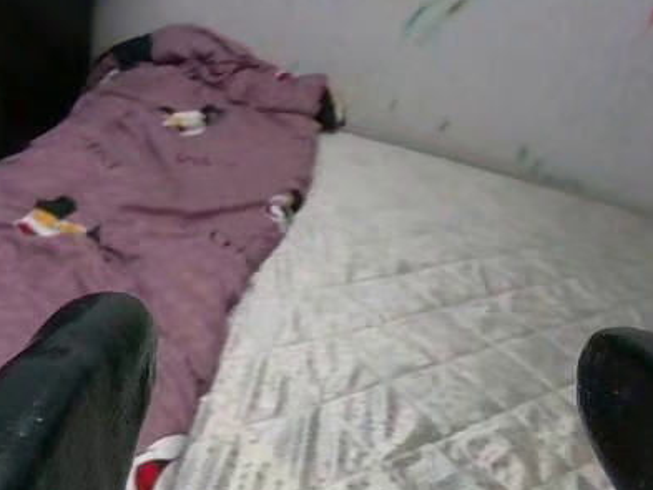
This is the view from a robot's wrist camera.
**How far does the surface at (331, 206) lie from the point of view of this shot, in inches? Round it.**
Somewhere near 44 inches.

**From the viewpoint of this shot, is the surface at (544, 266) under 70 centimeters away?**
No

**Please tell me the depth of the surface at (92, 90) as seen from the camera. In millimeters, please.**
Approximately 1285 millimeters.

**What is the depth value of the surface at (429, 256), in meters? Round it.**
Close to 1.03 meters.

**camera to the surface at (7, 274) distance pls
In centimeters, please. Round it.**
Depth: 73 centimeters.

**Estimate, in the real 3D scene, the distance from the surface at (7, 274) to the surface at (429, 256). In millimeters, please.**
Approximately 587 millimeters.

